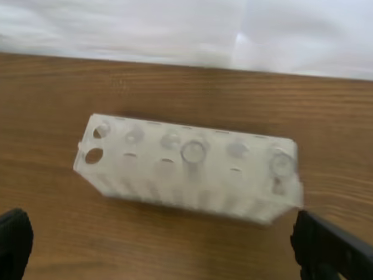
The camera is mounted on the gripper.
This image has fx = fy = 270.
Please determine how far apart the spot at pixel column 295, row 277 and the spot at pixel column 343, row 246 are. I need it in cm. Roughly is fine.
approx. 22 centimetres
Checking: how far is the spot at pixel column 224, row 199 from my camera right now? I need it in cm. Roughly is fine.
approx. 24 centimetres
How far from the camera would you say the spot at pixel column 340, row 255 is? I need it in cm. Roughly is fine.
approx. 8 centimetres
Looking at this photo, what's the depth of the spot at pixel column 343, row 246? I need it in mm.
approx. 78 millimetres
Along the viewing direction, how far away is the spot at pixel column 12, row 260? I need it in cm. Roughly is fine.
approx. 8 centimetres
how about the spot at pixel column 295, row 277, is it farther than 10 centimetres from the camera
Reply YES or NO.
YES
